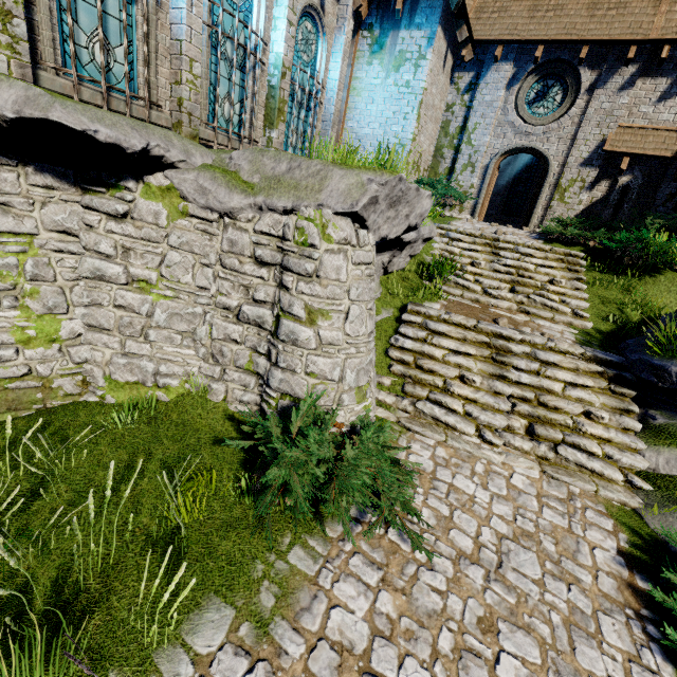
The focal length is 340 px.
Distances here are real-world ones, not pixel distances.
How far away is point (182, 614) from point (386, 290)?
7.38 metres

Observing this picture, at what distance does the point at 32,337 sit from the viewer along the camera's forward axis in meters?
4.93

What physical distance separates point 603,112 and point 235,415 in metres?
15.1

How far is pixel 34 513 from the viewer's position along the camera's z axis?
3.67m

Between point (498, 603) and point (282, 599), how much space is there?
8.20 feet

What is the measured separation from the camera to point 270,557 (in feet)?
12.2

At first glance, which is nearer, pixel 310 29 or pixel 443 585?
pixel 443 585

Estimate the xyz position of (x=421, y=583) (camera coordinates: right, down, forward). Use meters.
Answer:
(0.95, 2.81, 3.89)

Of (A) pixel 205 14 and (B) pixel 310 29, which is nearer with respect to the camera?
(A) pixel 205 14

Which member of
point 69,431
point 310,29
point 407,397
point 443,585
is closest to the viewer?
point 443,585

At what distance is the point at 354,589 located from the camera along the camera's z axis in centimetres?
364

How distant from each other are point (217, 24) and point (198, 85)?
177cm

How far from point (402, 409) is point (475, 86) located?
529 inches

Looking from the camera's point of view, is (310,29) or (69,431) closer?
(69,431)

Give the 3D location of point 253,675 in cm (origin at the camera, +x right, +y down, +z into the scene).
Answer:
(-71, 282, 283)

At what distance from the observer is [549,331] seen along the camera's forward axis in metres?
8.23

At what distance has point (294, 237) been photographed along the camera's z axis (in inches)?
192

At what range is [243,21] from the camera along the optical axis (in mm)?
7734

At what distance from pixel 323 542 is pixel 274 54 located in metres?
11.1

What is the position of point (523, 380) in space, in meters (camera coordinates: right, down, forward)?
(3.76, 0.85, 6.89)

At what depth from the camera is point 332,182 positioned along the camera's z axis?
16.5ft

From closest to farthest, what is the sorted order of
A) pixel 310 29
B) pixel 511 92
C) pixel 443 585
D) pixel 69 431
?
pixel 443 585, pixel 69 431, pixel 310 29, pixel 511 92

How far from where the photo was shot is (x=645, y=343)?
7277 millimetres
